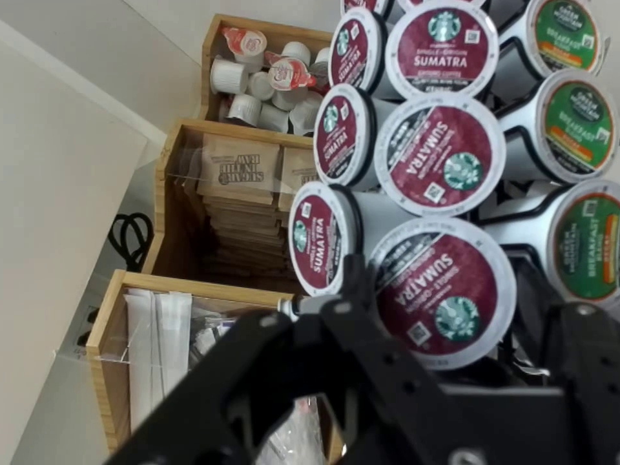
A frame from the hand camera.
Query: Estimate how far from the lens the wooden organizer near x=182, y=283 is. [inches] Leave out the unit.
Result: 12.9
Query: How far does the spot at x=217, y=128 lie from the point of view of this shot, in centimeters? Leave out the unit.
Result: 39.5
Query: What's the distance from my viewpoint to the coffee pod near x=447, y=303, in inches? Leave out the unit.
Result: 5.6
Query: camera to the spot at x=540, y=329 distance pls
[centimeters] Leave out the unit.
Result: 13.4
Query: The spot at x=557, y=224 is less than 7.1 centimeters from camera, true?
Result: No.
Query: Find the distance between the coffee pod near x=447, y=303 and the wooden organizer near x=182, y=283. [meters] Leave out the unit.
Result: 0.224
